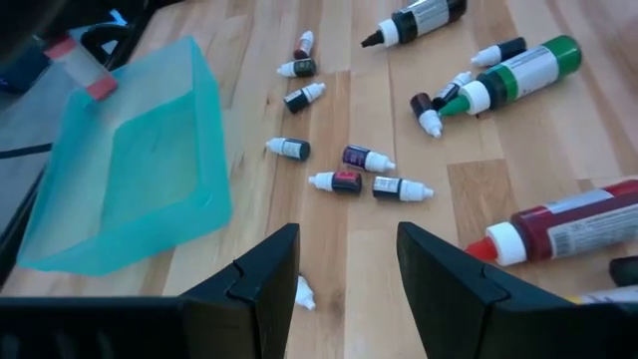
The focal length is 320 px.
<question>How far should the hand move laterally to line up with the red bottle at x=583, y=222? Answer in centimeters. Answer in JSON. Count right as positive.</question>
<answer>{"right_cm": 15}</answer>
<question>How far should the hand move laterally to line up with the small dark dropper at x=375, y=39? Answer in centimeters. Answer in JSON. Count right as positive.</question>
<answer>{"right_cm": 5}</answer>
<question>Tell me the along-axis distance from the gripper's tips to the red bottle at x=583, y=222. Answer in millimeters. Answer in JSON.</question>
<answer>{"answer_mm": 82}</answer>
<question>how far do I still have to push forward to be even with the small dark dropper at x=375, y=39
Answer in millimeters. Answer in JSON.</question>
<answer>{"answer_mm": 301}</answer>
